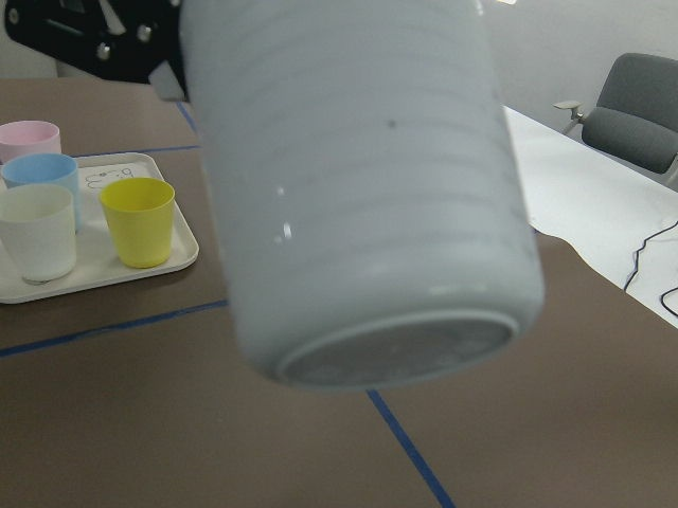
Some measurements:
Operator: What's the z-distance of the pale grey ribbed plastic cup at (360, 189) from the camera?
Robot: 9.3cm
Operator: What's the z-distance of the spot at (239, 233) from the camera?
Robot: 10.6cm
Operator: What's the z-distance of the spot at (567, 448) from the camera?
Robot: 43.4cm
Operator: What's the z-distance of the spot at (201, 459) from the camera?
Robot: 38.4cm
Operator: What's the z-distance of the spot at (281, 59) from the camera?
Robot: 10.4cm
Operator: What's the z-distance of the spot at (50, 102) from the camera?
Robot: 92.3cm
